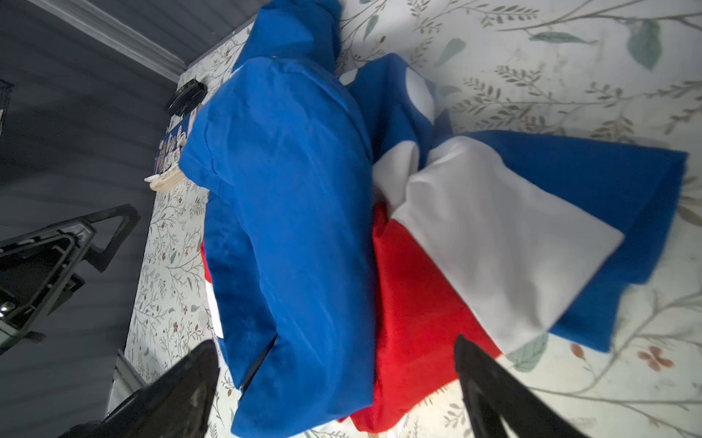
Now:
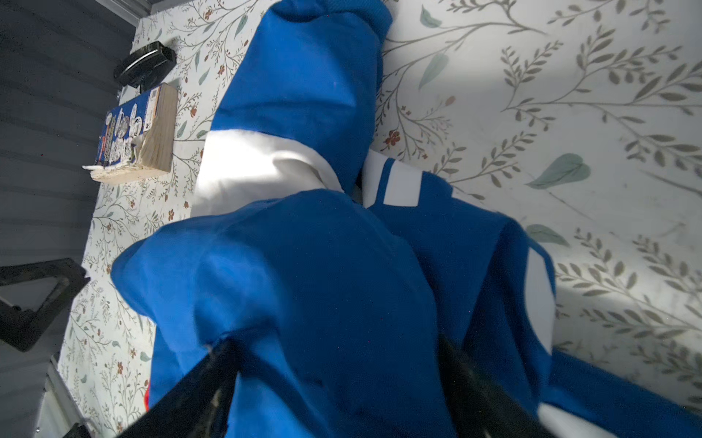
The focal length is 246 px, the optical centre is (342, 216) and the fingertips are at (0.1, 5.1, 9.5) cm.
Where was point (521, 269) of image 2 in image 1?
[403, 79]
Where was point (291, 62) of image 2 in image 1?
[275, 30]
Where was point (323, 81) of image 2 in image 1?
[294, 33]
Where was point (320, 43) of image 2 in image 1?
[289, 14]
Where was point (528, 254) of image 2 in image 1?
[406, 70]
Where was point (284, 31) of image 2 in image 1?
[268, 14]
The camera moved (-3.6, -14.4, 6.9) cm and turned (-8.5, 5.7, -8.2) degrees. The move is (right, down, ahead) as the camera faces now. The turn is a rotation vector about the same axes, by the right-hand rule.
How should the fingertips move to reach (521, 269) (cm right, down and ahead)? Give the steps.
Match in image 1: (403, 79)
Lens distortion: small, but non-square pixels can throw off triangulation
Depth ≈ 11.0 cm
Right of the camera ≈ 8.0 cm
Down from the camera ≈ 2.2 cm
From the fingertips = (right, down, depth) − fingertips = (8.0, 2.2, 11.0) − (0.1, 5.1, 9.5) = (7.9, -2.9, 1.5) cm
Is that point where the fingertips would close? no
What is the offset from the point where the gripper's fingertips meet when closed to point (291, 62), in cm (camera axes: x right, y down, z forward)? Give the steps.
Match in image 1: (275, 30)
Lens distortion: small, but non-square pixels can throw off triangulation
Depth ≈ 15.4 cm
Right of the camera ≈ -3.2 cm
Down from the camera ≈ -8.9 cm
From the fingertips = (right, down, depth) − fingertips = (-3.2, -8.9, 15.4) − (0.1, 5.1, 9.5) = (-3.3, -14.0, 5.9) cm
Is that point where the fingertips would close? no
